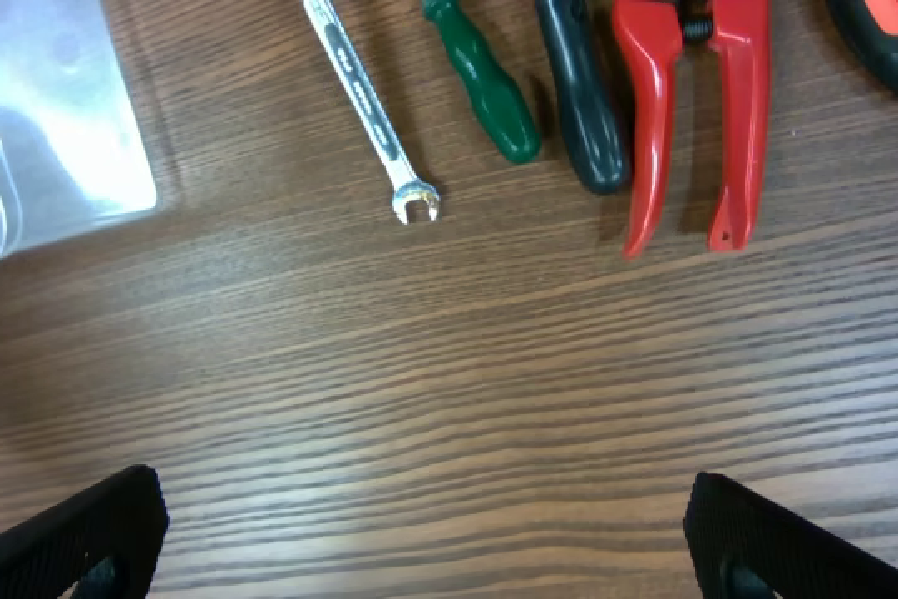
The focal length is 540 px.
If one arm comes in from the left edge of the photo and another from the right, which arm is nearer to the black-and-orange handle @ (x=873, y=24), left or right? right
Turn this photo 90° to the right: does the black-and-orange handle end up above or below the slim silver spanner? below
